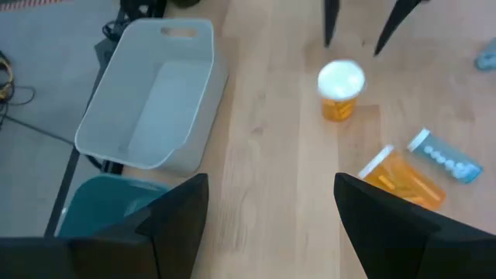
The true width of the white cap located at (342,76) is 1.8 inches.
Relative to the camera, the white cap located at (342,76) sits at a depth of 10.0 inches.
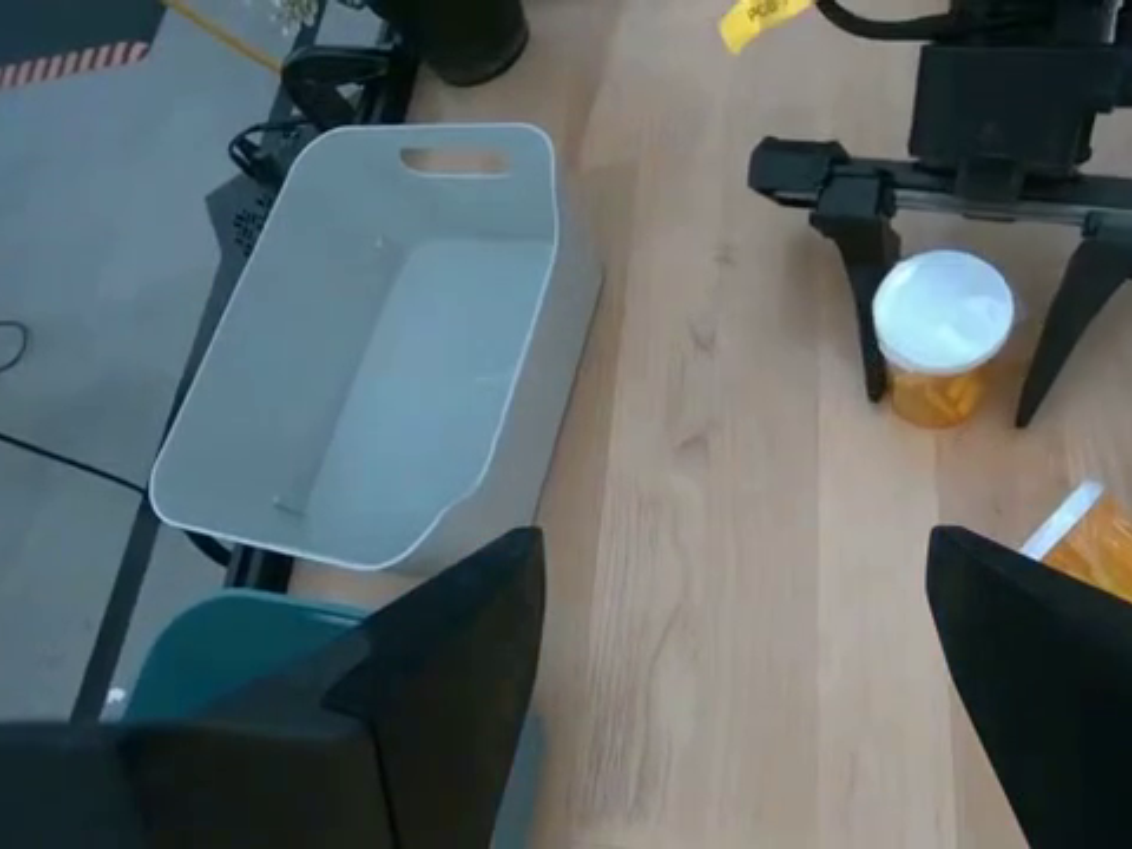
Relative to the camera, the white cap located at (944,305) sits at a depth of 10.1 inches.
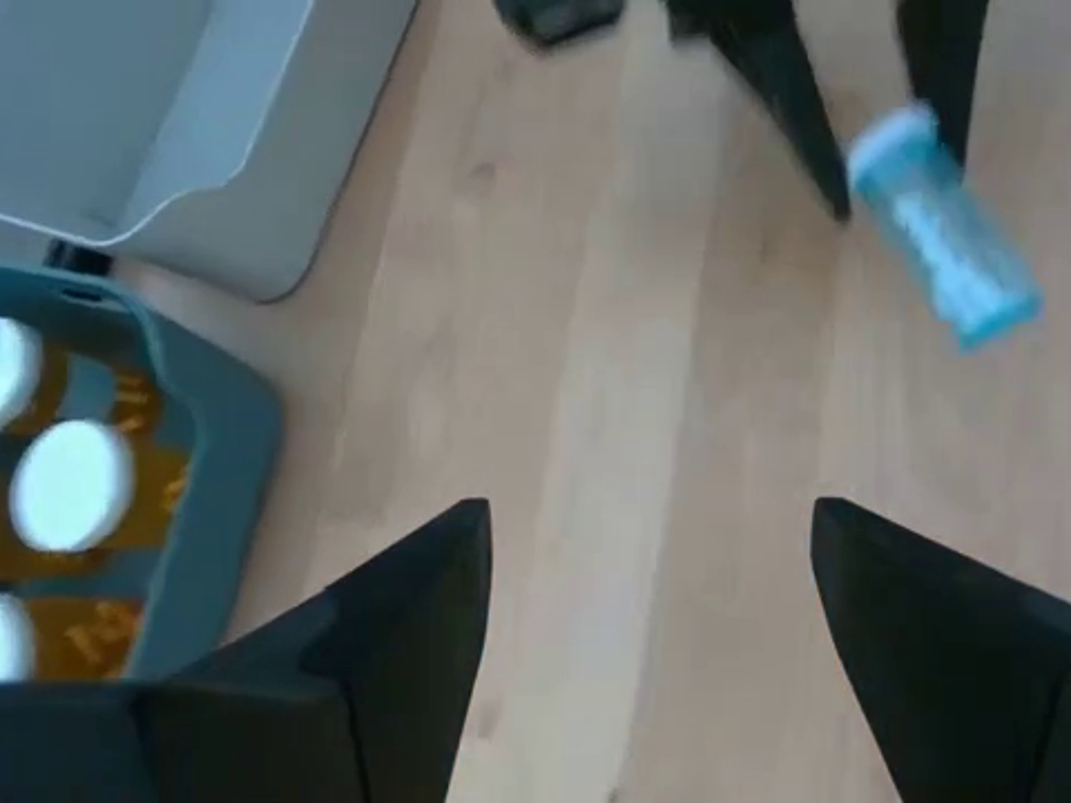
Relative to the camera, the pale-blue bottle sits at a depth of 7.5 inches.
